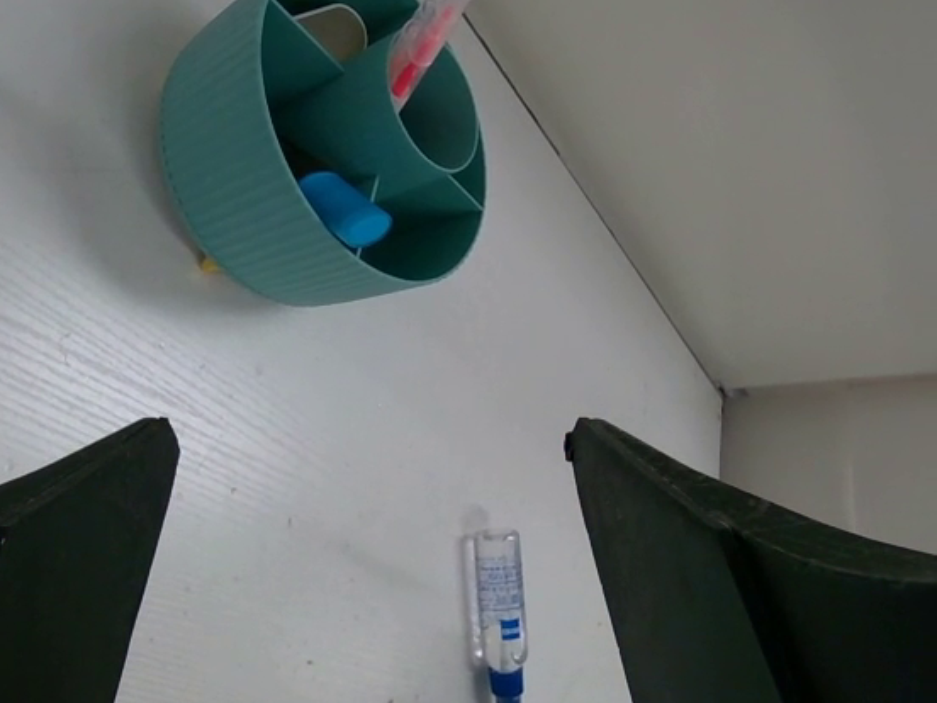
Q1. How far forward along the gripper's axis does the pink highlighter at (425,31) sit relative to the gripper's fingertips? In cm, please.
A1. 15.7 cm

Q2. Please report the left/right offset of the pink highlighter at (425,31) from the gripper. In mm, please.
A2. 16 mm to the right

